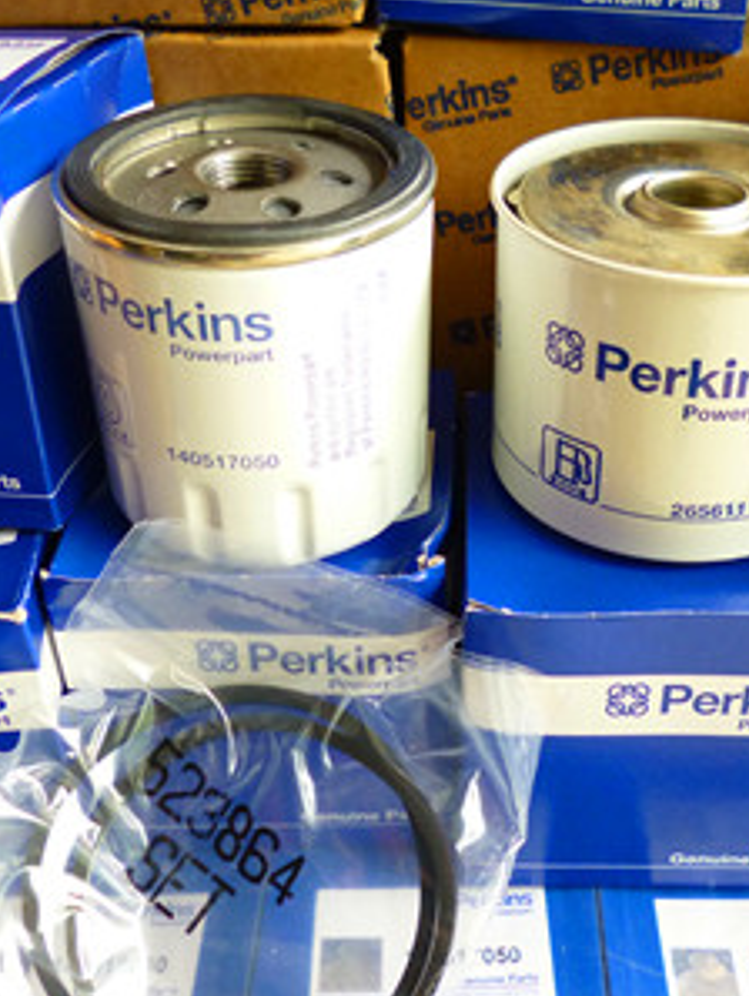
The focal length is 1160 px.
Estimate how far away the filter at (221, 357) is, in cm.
26.6
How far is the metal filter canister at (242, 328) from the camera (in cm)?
26.6
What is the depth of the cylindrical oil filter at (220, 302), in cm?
26.6
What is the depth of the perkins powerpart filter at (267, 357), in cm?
26.6
